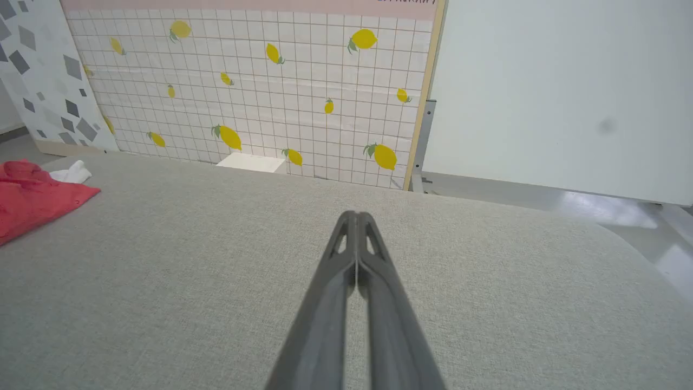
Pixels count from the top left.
**What distance is the spot at <199, 48> from the camera at (centimeters)? Digits only.**
84.6

**As seen in the photo, which lies farther from the camera: the spot at <620, 296> or the spot at <294, 47>?**
spot at <294, 47>

**Assess if the spot at <427, 294> is at a larger distance from the camera than the spot at <577, 235>.**
nope

